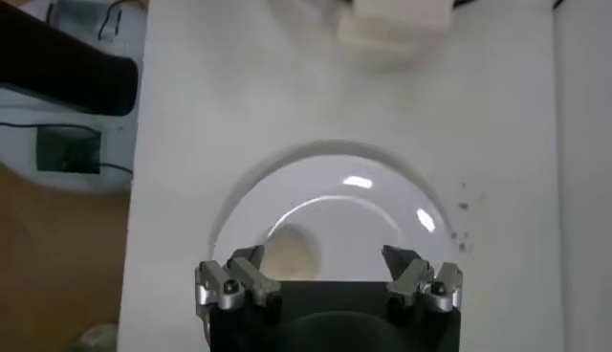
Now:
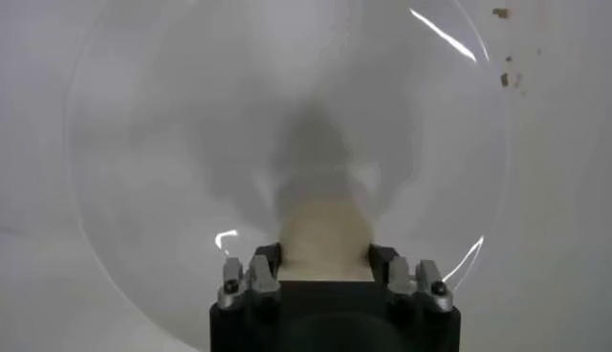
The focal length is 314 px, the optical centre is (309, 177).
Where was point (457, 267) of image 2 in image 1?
out of view
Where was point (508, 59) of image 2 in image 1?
[465, 234]
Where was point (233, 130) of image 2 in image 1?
[296, 260]
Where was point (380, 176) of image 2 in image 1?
hidden
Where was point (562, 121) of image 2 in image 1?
[498, 277]
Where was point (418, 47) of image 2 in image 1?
[410, 225]
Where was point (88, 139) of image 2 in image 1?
[218, 259]
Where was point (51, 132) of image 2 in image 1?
[193, 248]
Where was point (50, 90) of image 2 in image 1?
[198, 225]
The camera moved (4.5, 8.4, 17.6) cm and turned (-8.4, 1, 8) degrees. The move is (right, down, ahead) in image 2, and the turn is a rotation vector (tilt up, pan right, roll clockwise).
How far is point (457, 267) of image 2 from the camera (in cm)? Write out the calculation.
Same point in image 1: out of view, so can't triangulate
Depth ≈ 26.0 cm
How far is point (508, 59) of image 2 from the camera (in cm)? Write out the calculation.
Same point in image 1: (465, 234)
Lens distortion: small
Corrected for the turn = (465, 234) rotated by (8.4, -1, -8) degrees = (460, 166)
Shift in y = 166 - 59 = 107 px
Pixels from centre = 166 - 177 = -11 px
Depth = (focal length × move down - pixels from centre × move ahead) / shift = (314 × 8.4 - (-11) × 17.6) / 107 = (2637.6 - (-193.6)) / 107 = 2831.2 / 107 = 26.5 cm
